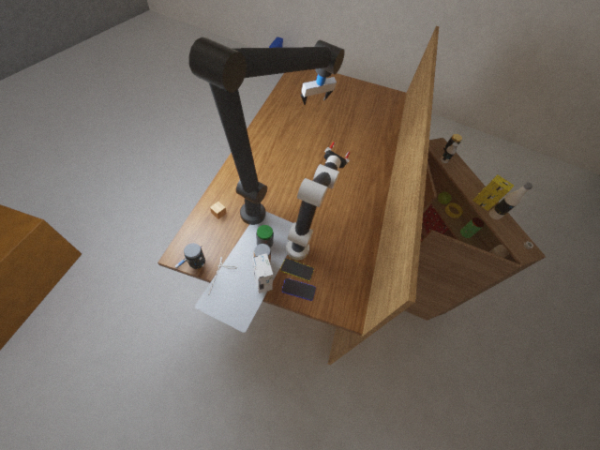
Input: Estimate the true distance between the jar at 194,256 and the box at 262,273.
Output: About 30 centimeters.
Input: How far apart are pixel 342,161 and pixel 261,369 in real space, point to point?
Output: About 134 centimeters, straight-line.
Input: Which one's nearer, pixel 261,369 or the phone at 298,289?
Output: The phone at 298,289 is in front.
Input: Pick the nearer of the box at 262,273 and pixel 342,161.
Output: Should be the box at 262,273.
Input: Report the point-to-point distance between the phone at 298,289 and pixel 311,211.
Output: Straight line: 37 centimeters.
